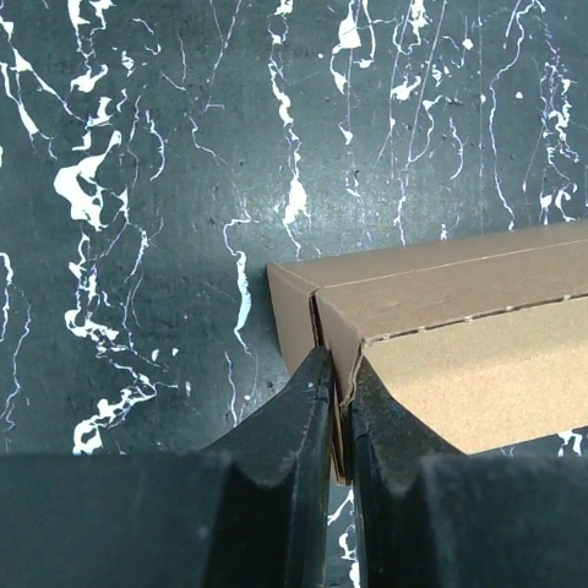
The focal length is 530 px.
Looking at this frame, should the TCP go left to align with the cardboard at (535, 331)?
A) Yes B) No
B
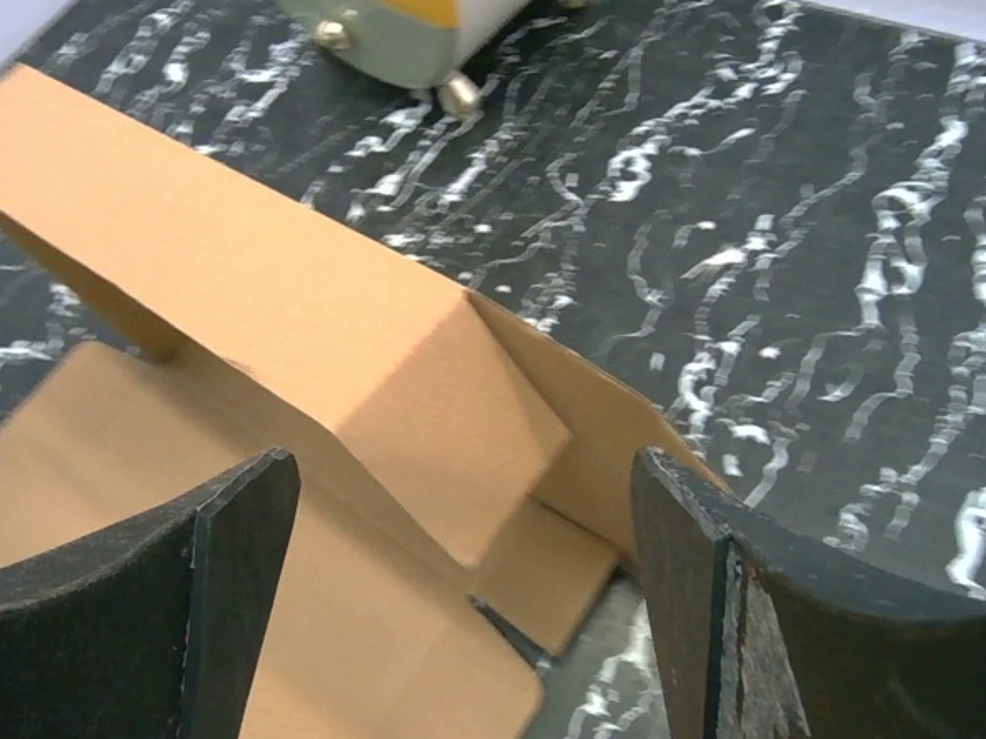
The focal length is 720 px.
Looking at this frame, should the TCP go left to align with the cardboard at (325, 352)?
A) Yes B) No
A
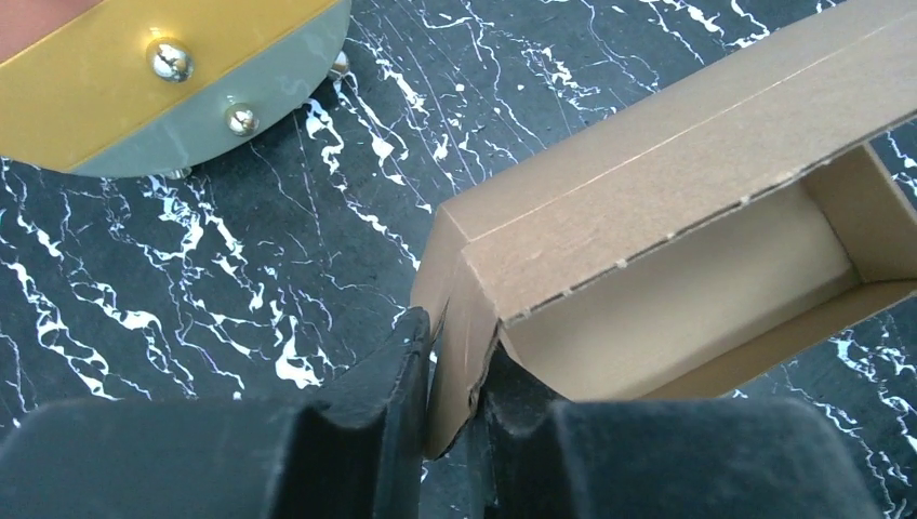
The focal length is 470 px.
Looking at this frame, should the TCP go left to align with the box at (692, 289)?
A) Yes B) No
B
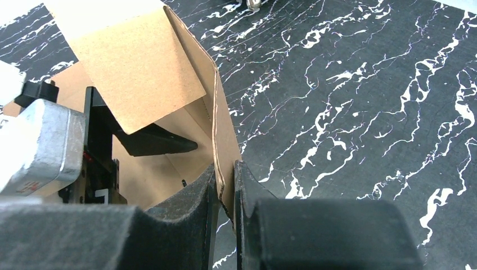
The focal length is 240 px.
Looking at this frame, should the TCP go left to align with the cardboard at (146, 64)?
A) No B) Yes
B
